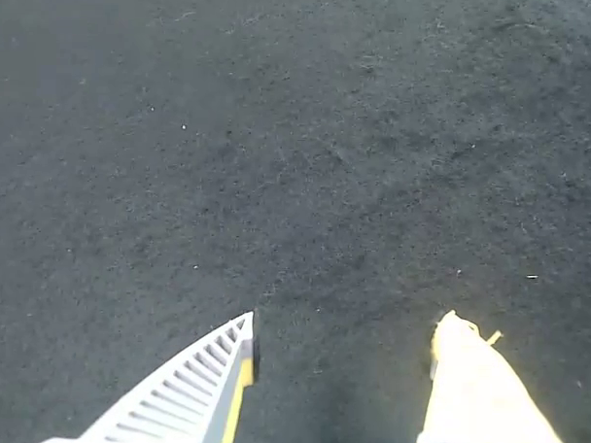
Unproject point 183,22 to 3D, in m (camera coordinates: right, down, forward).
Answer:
(-0.055, -0.097, 0.214)

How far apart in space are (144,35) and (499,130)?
168 millimetres

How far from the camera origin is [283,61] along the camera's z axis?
0.655ft

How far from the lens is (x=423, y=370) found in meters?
0.150

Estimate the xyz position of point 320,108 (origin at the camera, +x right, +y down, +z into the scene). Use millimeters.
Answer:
(11, -49, 190)

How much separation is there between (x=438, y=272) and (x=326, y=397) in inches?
2.34

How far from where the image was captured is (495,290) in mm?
158

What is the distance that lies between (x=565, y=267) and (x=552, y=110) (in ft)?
0.211

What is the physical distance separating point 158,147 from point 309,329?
10.2 centimetres

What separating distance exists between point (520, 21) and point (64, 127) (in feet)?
0.685

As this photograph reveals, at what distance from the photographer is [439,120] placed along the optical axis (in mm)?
182

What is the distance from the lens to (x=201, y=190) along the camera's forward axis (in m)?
0.182

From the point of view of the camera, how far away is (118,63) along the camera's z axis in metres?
0.210

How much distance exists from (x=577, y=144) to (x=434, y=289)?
81 mm

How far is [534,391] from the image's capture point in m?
0.146

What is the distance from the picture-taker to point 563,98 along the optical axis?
18.0cm

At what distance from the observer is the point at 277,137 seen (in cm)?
18.7

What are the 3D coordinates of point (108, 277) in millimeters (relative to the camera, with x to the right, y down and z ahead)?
(-74, 22, 173)
